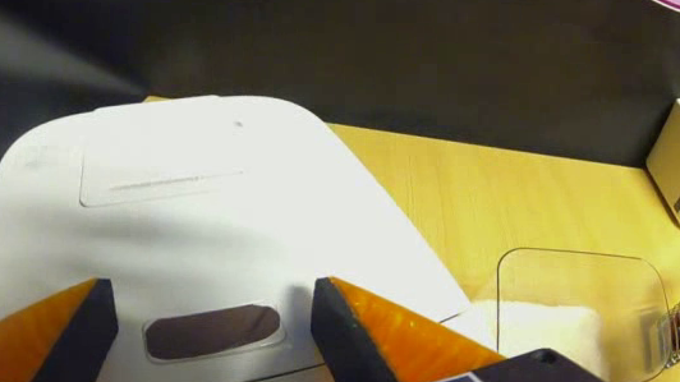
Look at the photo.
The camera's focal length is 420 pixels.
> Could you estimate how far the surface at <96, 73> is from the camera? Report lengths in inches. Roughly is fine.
Its depth is about 20 in.
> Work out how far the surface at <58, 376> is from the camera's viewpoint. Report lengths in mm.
The camera is 84 mm from the surface at <58, 376>.
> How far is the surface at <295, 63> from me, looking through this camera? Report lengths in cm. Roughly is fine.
That's 50 cm.
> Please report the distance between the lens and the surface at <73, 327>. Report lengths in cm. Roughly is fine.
Approximately 10 cm.
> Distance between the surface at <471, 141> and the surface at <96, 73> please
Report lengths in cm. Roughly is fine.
Best guess: 59 cm.
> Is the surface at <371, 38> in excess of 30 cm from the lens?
yes
